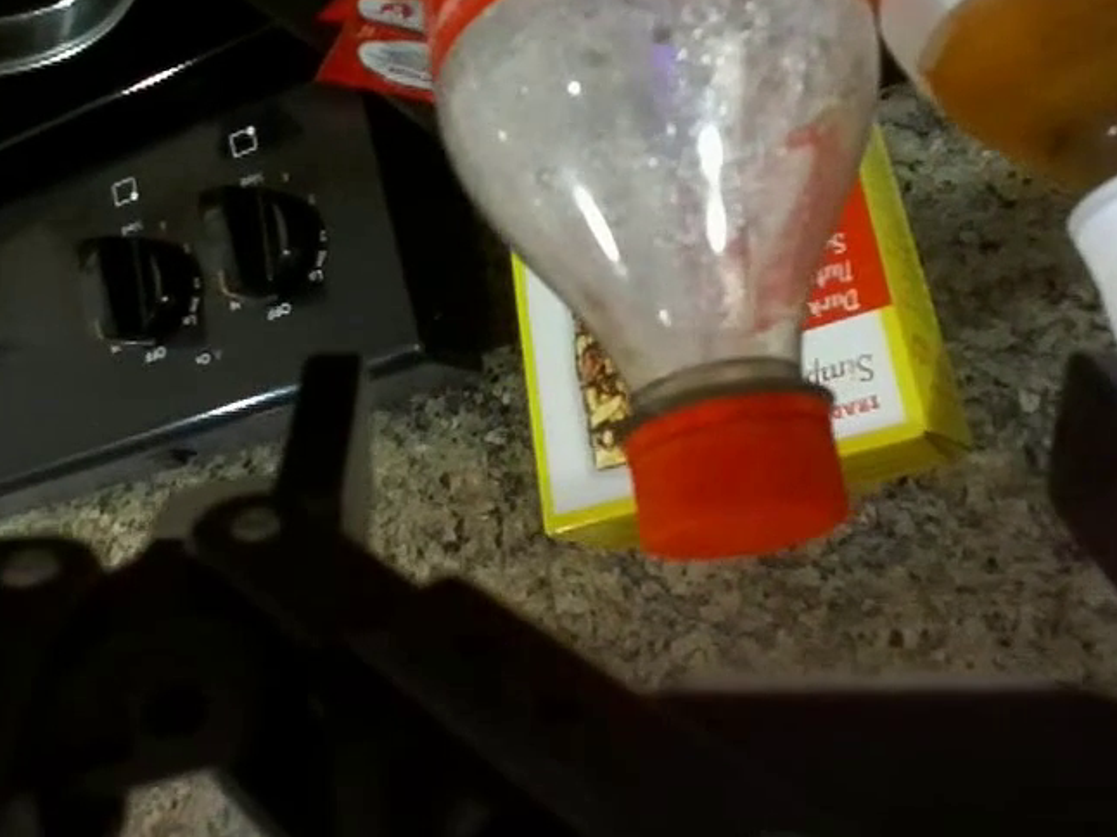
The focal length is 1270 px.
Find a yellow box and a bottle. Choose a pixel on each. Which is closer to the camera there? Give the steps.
Yellow box: pixel (877, 358), depth ≈ 38.9 cm
Bottle: pixel (654, 44), depth ≈ 18.1 cm
Compare the depths: 18.1 < 38.9
Closer: bottle
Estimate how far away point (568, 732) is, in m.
0.08
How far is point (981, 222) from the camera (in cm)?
53.5
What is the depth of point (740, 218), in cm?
18.3
